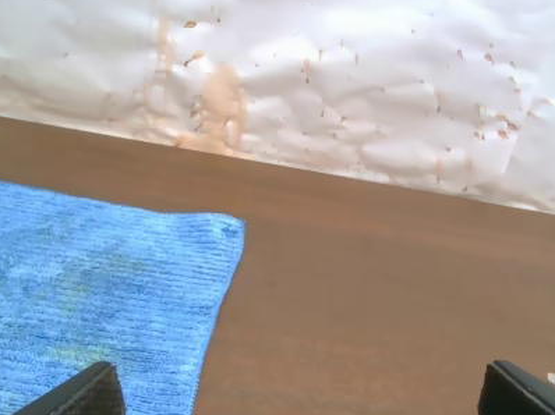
- How far must the fingertips go to be at the cloth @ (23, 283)? (in cm) Round it. Digits only.
= 32
